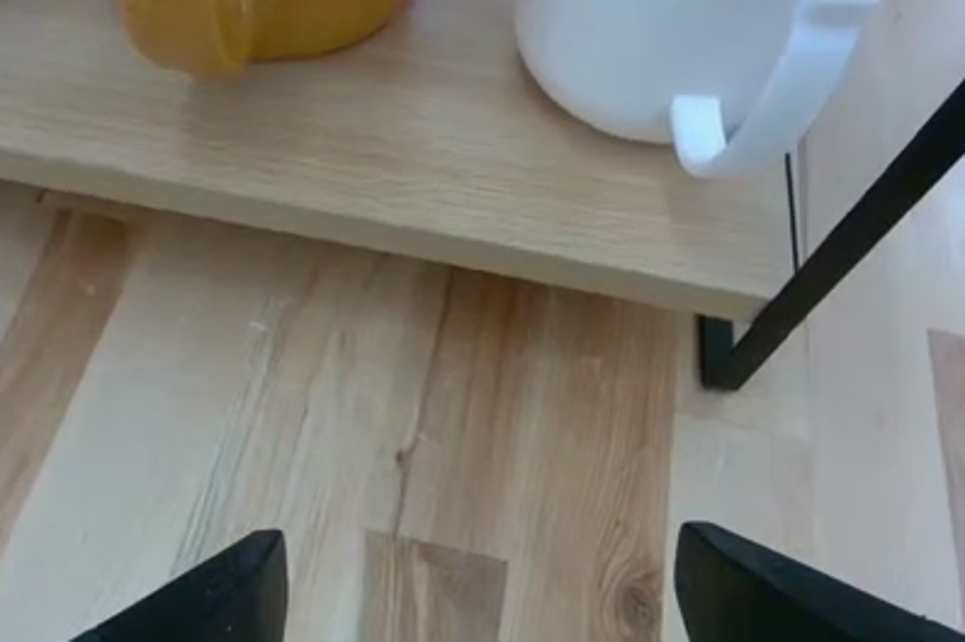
> Move the jaws to point at the wide yellow-orange ceramic mug: how far each way in inches? Count right and down as positive.
-2.2, -3.2
> How far does the hand need to go straight ahead to be even with the wide yellow-orange ceramic mug in inches?
4.1
